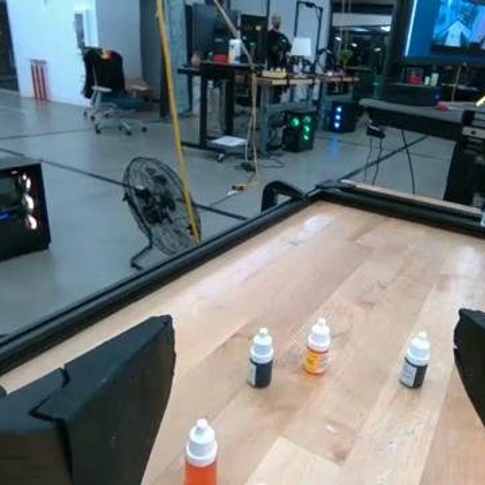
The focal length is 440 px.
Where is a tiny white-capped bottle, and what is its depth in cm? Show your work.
Pixel: (416, 363)
Endpoints: (410, 387), (423, 332)
Size in pixels = sqrt((423 - 410)**2 + (387 - 332)**2) = 57 px
Physical size ~ 4.7 cm
Depth = focal length * physical size / size in pixels = 440 * 4.7 / 57 = 36.3 cm
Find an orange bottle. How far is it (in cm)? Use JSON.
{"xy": [201, 462], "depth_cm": 25.4}
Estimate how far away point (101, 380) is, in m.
0.070
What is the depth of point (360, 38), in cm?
418.4
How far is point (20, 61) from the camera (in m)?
4.971
